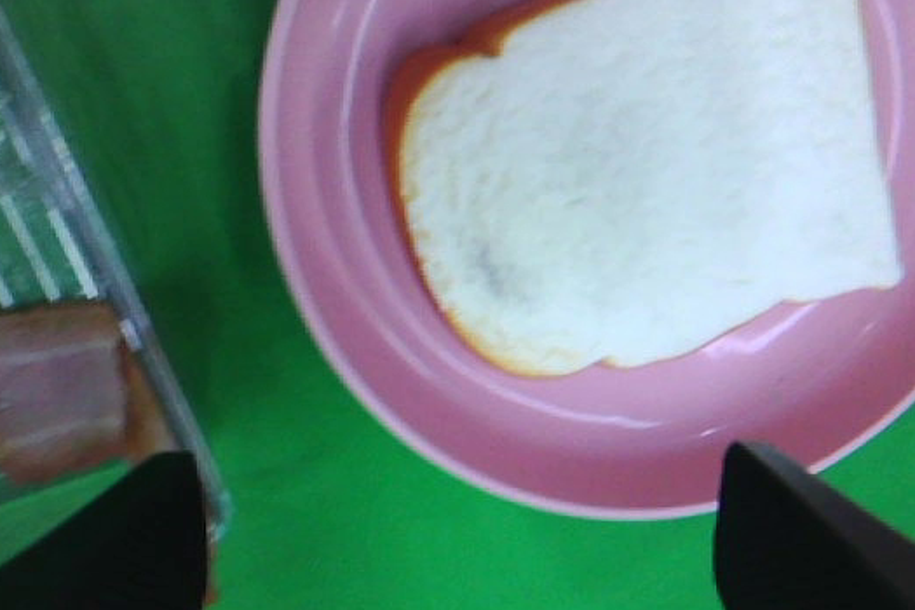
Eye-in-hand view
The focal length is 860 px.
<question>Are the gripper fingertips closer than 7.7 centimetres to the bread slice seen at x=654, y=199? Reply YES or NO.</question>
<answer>NO.</answer>
